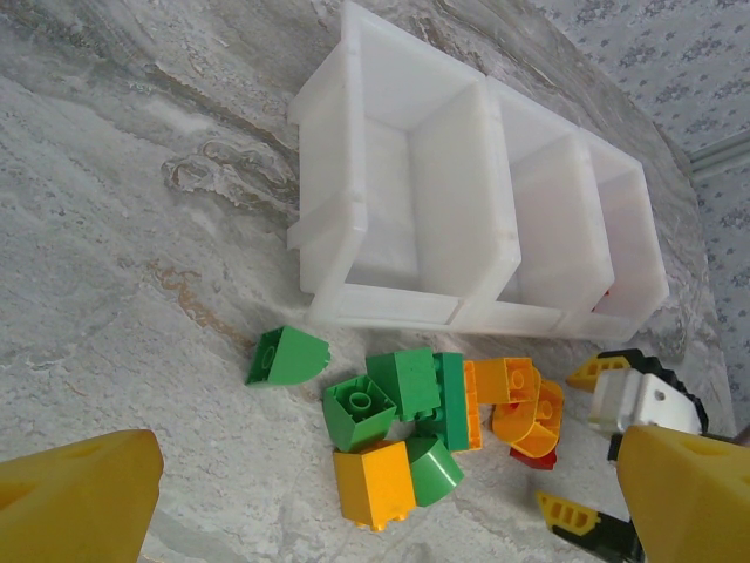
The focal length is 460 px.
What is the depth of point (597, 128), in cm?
61.5
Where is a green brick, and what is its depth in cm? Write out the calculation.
Pixel: (287, 355)
Edges: (253, 355), (329, 355)
Size in pixels = 329 - 253 = 76 px
Real size: about 4.3 cm
Distance = focal length * real size / size in pixels = 460 * 4.3 / 76 = 26.0 cm
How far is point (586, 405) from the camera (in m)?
0.45
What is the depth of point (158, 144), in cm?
25.7
